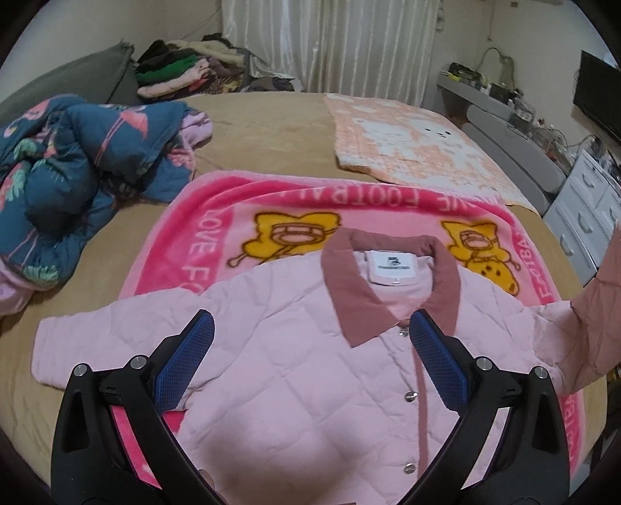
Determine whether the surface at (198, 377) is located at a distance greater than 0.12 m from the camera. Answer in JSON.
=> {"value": true}
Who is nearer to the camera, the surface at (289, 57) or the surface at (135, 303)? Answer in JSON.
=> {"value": "surface at (135, 303)"}
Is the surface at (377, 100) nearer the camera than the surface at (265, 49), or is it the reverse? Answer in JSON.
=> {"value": "surface at (377, 100)"}
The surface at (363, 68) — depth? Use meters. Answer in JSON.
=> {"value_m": 1.89}
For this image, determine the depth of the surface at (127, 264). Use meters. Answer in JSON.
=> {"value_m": 0.39}
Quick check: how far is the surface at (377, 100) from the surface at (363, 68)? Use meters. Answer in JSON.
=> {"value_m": 1.14}
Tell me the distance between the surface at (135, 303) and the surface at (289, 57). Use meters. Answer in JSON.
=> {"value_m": 2.49}
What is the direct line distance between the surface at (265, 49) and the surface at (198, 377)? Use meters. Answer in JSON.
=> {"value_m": 2.61}
